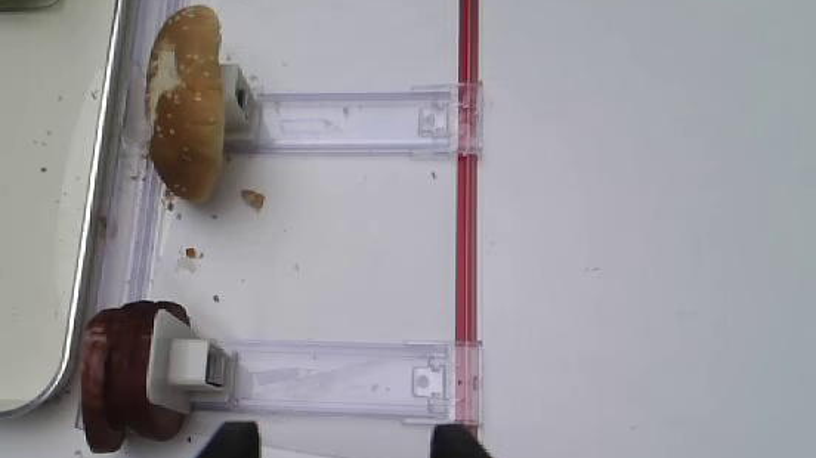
(1) What length does the torn-patch bun at x=184, y=87 have?
Solution: 8 cm
(2) If I'm looking through this camera, how far away is the torn-patch bun at x=184, y=87?
Solution: 31 cm
